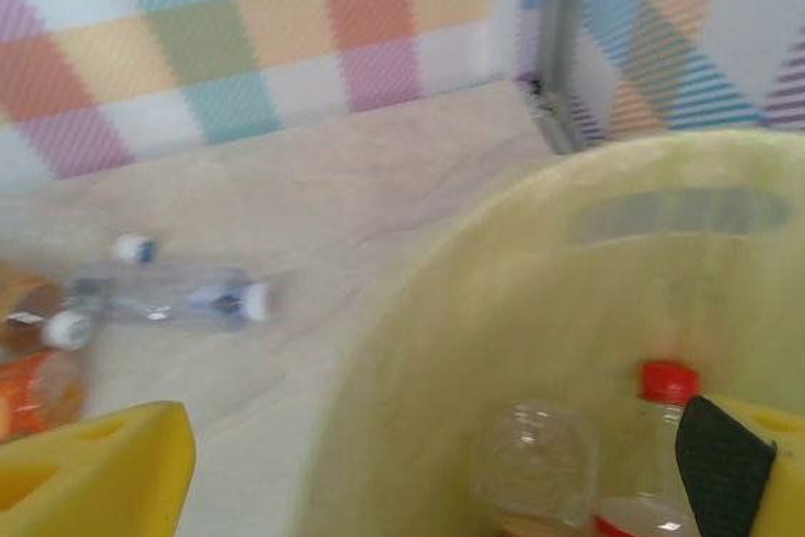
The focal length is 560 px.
Report fingertip-to-red-capped bottle near (663, 445) range.
Answer: About 24.2 cm
Along the approach axis, how far is the bin near (433, 345) ahead of the jaws?
Answer: About 8.4 cm
Are you pointing at the bin near (433, 345) closely enough that the miss is under 2.3 cm? Reply YES or NO.
Answer: NO
